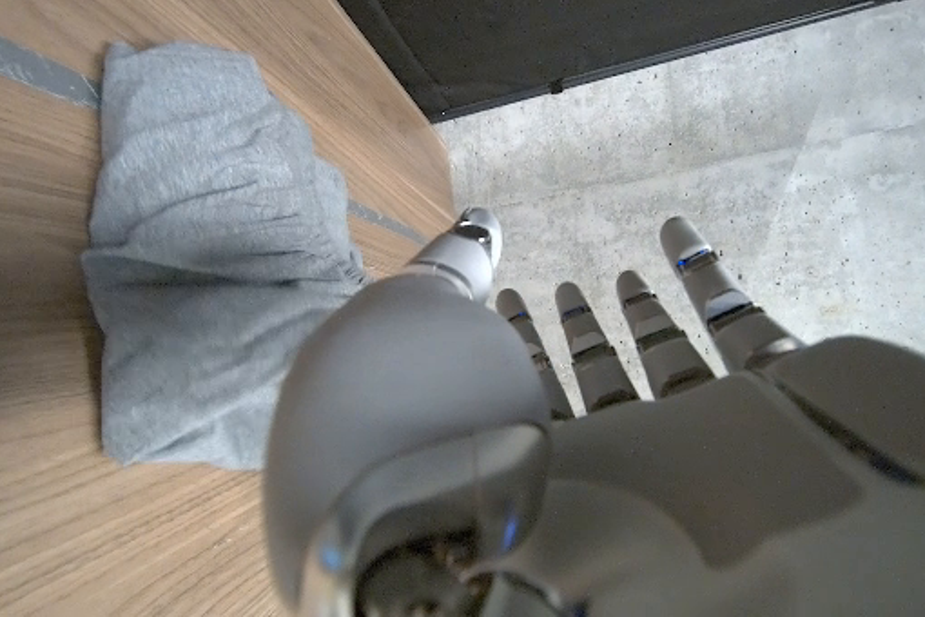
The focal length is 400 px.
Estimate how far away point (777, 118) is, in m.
0.847
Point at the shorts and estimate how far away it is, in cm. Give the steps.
Location: (213, 273)
Edge pixels: (214, 464), (234, 53)
Apparent span = sqrt((234 - 214)^2 + (464 - 53)^2) = 411 px
Actual span ≈ 27.8 cm
Distance = focal length * actual span / apparent span = 400 * 27.8 / 411 = 27.1 cm
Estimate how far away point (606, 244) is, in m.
0.887
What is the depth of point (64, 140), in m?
0.216
